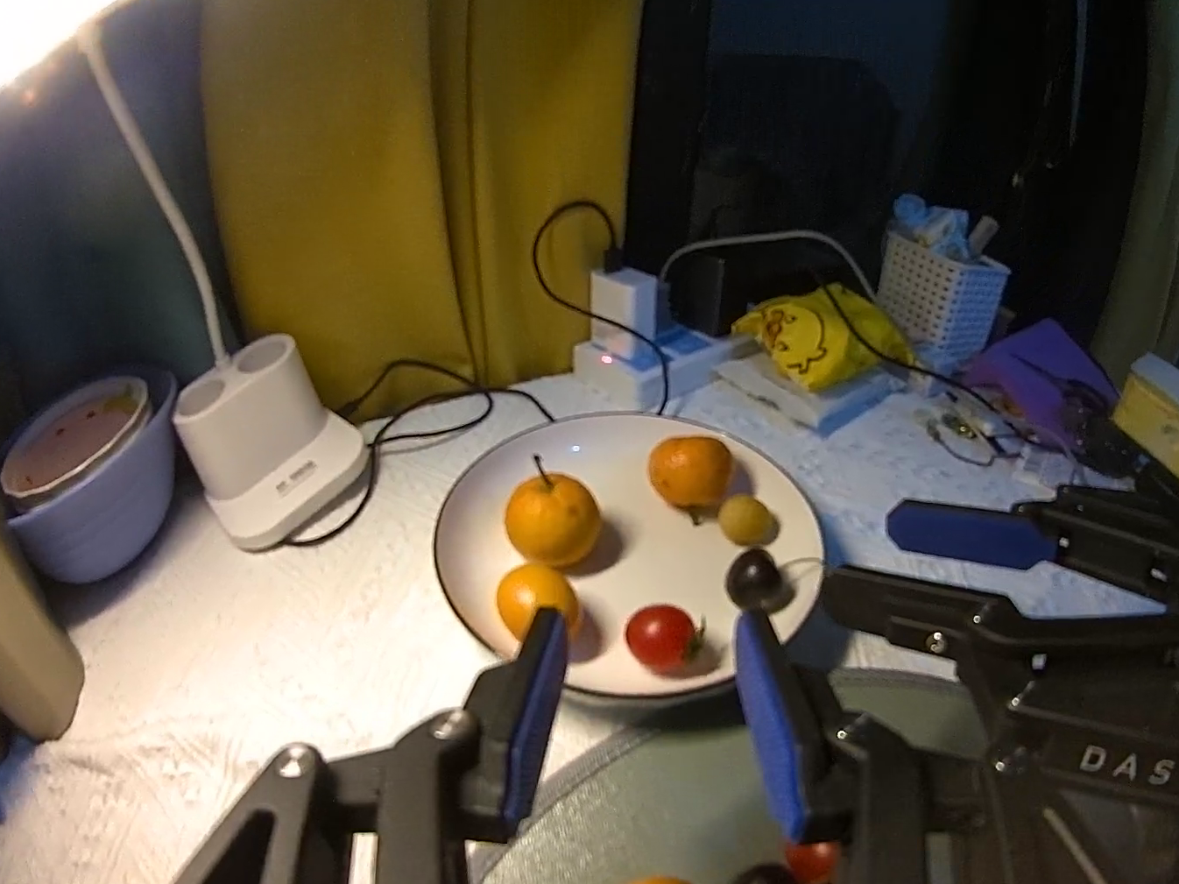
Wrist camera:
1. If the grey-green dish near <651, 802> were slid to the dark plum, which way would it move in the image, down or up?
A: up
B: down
A
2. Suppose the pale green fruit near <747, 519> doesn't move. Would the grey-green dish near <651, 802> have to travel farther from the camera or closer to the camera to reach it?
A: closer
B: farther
B
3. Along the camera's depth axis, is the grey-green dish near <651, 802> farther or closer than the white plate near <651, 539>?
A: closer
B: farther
A
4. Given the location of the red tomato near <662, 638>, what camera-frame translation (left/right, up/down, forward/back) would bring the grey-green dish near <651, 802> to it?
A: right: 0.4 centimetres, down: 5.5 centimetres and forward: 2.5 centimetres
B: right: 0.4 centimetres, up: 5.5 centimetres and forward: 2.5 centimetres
B
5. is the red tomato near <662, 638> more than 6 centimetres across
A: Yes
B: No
B
